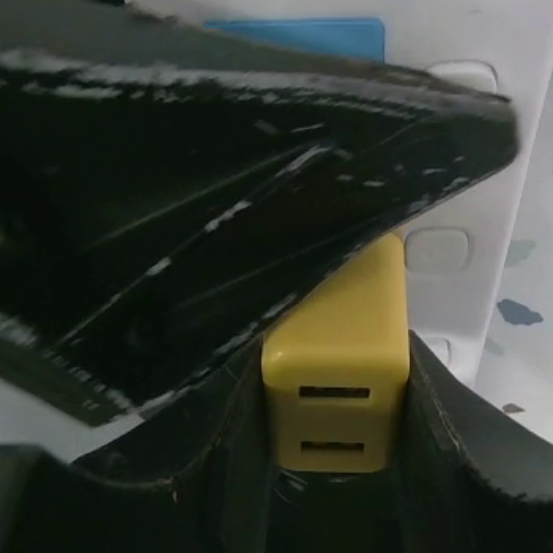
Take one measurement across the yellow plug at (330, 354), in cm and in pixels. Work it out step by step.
Real size ~ 2.6 cm
Edge pixels: (262, 354), (408, 354)
Apparent size = 408 - 262 = 146 px
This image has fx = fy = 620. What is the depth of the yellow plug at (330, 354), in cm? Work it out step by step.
Depth = focal length * real size / apparent size = 620 * 2.6 / 146 = 11.0 cm
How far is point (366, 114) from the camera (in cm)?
8.7
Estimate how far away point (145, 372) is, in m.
0.097
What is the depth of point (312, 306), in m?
0.118
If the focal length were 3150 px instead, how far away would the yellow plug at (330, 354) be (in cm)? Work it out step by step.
Depth = focal length * real size / apparent size = 3150 * 2.6 / 146 = 56.1 cm
